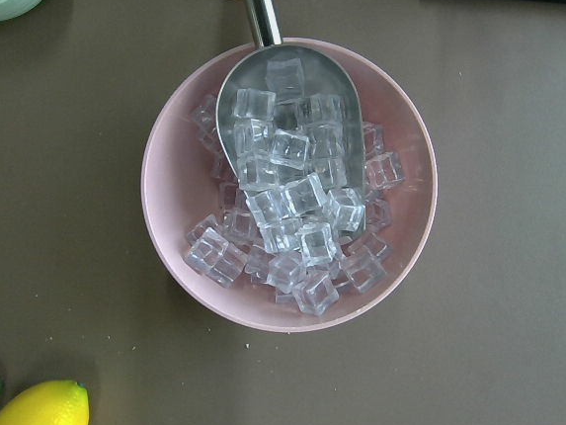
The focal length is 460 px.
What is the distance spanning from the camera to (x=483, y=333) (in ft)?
1.29

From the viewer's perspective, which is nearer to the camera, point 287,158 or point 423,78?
point 287,158

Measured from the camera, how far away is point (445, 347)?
0.39 meters

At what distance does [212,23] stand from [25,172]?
21.5cm

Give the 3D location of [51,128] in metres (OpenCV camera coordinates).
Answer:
(-0.208, -0.075, 0.411)

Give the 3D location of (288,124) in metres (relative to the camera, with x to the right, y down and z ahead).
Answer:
(0.004, -0.062, 0.323)

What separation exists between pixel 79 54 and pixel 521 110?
40.0 centimetres

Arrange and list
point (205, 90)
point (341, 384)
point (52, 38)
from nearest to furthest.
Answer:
point (205, 90), point (341, 384), point (52, 38)

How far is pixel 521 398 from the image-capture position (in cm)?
38.8

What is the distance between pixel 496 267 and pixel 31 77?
1.469 ft

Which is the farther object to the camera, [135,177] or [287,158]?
[135,177]

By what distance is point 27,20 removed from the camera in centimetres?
41.8

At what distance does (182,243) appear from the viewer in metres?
0.34

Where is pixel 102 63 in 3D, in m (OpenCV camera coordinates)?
(-0.164, -0.135, 0.415)

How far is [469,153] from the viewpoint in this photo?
0.40 m

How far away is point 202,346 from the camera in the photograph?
0.40m

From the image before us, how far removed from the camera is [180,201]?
0.35 m

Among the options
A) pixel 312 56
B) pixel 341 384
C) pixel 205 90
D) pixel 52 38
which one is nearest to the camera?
pixel 312 56

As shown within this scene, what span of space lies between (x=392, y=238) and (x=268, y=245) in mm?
97

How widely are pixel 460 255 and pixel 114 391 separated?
32.3cm

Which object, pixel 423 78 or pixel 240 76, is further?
pixel 423 78

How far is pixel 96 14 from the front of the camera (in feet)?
1.37

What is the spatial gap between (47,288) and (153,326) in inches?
3.91
